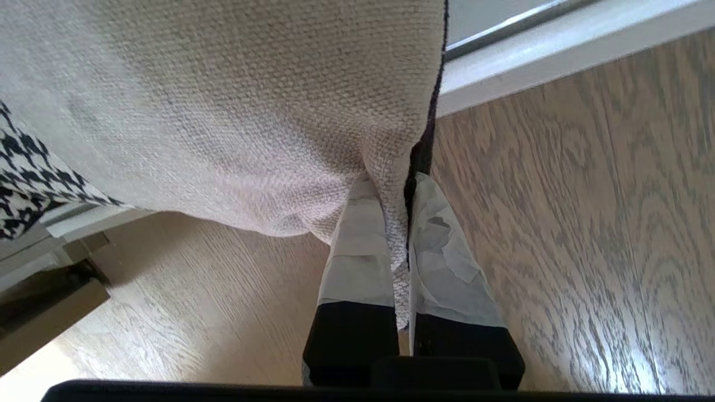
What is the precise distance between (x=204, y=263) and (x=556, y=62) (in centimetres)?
48.3

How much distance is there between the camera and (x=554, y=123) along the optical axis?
0.26 m

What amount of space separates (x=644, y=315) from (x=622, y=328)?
0.88 inches

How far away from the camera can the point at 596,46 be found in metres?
0.17

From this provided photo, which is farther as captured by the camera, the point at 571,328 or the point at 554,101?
the point at 571,328

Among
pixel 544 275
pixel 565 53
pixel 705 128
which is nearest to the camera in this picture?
pixel 565 53

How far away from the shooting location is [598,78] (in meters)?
0.23

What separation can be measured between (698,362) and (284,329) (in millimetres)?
450

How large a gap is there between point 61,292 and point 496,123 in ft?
2.30

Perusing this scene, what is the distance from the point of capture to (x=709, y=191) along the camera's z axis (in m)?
0.24

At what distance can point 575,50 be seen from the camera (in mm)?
175

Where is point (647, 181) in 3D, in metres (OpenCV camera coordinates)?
(0.207, -0.015, 0.253)

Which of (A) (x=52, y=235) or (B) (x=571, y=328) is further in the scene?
(A) (x=52, y=235)

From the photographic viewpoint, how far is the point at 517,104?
0.856 ft

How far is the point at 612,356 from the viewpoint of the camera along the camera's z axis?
0.33 metres

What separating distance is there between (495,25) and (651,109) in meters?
0.14

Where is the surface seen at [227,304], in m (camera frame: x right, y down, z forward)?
(-0.195, 0.152, 0.536)

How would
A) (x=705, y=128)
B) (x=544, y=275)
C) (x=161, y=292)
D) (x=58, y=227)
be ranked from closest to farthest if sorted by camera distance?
(x=705, y=128) < (x=544, y=275) < (x=58, y=227) < (x=161, y=292)

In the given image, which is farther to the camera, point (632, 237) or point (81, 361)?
point (81, 361)

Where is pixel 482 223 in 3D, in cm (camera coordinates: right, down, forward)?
(11.0, 1.8, 31.6)

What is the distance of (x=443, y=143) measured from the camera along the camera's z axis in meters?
0.30

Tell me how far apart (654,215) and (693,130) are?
0.07 m

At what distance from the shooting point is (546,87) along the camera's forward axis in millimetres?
250
